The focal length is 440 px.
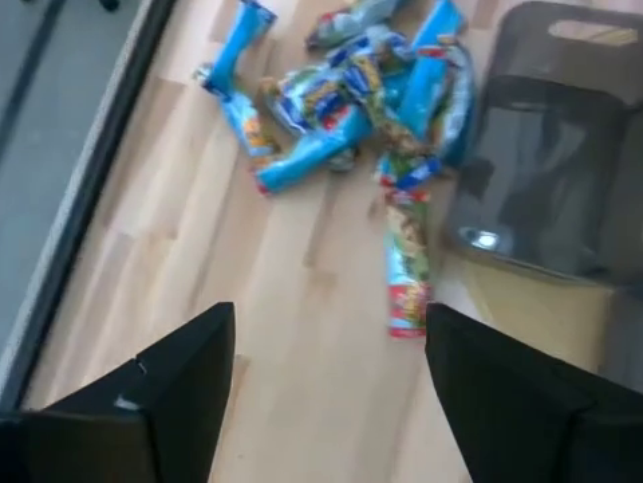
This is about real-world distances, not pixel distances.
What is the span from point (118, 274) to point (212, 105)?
19.8cm

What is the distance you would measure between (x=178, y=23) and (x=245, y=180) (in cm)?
20.6

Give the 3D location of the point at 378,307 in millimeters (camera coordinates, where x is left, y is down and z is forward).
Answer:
(-49, 59, 387)

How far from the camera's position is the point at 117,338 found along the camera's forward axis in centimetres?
40.9

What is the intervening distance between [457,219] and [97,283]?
35.3cm

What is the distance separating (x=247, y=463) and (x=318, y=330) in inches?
5.16

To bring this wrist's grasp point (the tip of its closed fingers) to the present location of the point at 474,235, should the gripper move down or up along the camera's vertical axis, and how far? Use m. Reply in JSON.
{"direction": "up", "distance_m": 0.025}

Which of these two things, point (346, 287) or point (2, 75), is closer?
point (346, 287)

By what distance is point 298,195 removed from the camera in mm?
416

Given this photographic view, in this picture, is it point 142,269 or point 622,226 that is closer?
point 622,226

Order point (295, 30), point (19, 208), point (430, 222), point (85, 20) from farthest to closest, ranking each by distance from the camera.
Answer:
point (85, 20), point (19, 208), point (295, 30), point (430, 222)

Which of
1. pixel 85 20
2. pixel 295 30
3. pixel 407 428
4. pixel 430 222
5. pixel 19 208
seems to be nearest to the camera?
pixel 407 428

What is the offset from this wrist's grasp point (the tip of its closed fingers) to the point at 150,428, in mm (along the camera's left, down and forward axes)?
(25, 5, -53)

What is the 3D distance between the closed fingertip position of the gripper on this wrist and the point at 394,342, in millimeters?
284

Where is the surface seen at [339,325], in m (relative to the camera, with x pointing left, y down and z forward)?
(-0.015, 0.075, 0.388)

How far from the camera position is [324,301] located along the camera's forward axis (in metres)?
0.393

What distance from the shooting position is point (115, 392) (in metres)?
0.061

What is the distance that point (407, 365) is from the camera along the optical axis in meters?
0.374

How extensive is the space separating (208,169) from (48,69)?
152.5cm

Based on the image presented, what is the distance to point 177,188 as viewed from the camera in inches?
17.04

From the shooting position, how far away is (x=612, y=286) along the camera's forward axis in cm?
35.8

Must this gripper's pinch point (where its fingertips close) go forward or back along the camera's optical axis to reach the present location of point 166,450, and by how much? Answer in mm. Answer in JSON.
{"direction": "back", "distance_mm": 47}

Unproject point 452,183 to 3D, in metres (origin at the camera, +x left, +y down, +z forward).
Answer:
(-0.116, -0.052, 0.400)

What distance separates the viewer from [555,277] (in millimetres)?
367

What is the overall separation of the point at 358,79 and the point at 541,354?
13.06 inches

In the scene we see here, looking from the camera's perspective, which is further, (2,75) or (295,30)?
(2,75)

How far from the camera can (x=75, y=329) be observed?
416 mm
